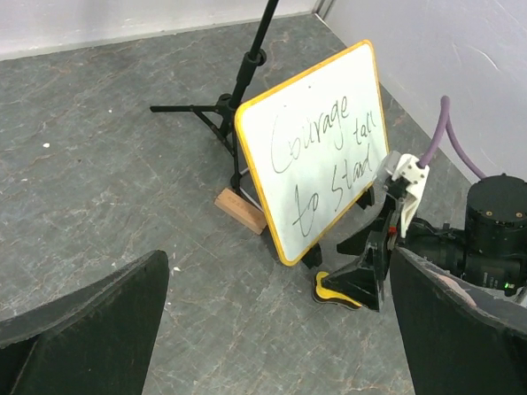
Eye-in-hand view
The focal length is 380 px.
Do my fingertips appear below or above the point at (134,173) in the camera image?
below
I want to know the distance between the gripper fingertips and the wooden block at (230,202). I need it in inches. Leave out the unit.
14.7
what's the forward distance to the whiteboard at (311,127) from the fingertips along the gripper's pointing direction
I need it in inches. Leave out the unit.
12.1
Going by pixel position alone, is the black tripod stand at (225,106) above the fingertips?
yes
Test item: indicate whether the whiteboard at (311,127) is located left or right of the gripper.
right
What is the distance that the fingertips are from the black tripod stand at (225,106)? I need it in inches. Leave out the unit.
16.1
